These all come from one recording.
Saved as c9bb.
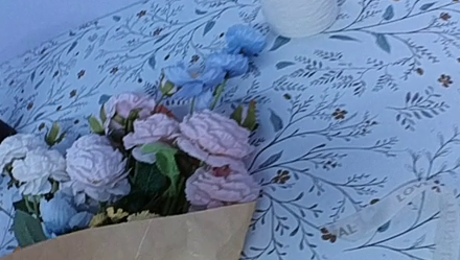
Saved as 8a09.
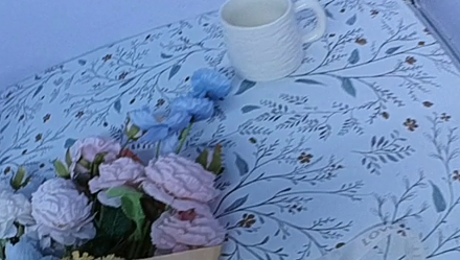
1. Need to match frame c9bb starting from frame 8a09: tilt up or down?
Down.
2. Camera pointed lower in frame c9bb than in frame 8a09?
Yes.
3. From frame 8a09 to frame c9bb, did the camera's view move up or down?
Down.
